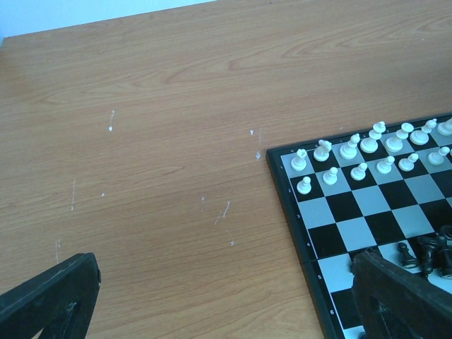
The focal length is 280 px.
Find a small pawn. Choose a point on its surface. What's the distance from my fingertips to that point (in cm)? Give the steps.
Where the fingertips would meet: pixel (225, 270), depth ~ 9.5 cm
Small pawn: pixel (407, 162), depth ~ 31.5 cm
Forward = object depth - fingertip depth = 31.5 - 9.5 = 22.0 cm
Right of the fingertips ~ 21.1 cm
Down from the fingertips ~ -4.4 cm
Straight-line distance = sqrt(forward**2 + right**2 + down**2) = sqrt(22.0**2 + 21.1**2 + (-4.4)**2) = 30.8 cm
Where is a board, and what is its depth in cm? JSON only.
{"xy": [342, 219], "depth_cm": 29.6}
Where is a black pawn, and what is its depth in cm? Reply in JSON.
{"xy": [408, 261], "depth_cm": 26.3}
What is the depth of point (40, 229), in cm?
33.1
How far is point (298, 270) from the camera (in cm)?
28.9
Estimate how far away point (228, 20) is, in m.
0.515
